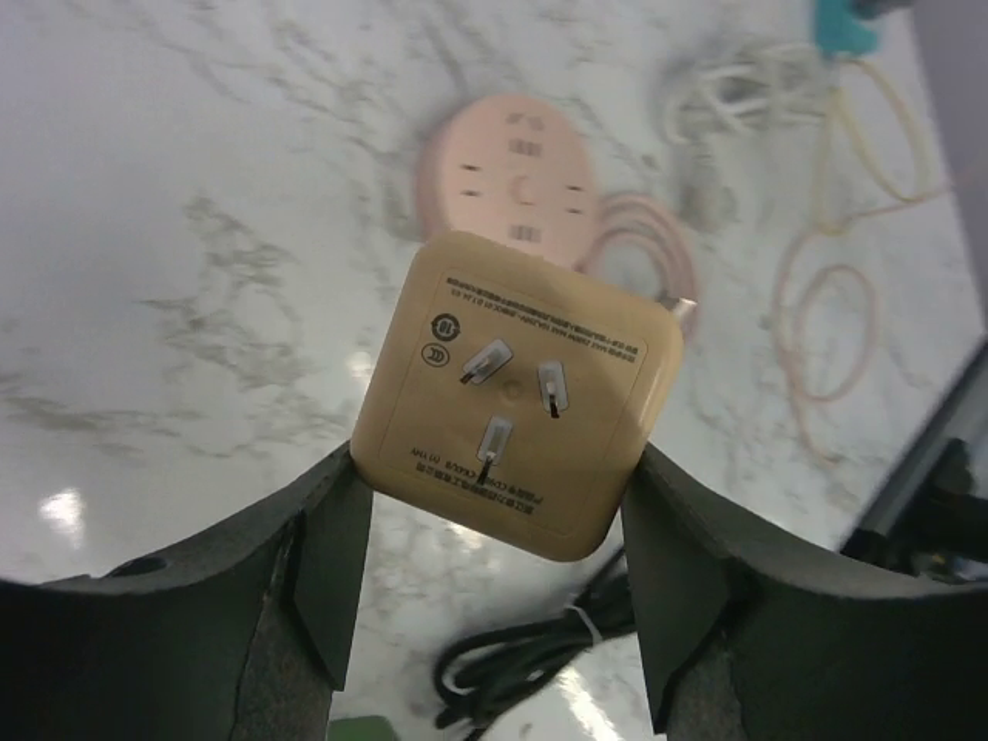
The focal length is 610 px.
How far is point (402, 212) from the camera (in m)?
0.314
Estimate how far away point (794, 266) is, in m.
0.494
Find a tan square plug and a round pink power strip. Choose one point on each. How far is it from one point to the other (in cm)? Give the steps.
Tan square plug: at (522, 378), depth ≈ 11.7 cm
Round pink power strip: at (505, 176), depth ≈ 31.3 cm
Gap across the image ≈ 10.3 cm
Depth gap = 31.3 - 11.7 = 19.6 cm
Distance = √(gap across the image² + depth gap²) = √(10.3² + 19.6²) = 22.1 cm
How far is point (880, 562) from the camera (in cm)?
56.5
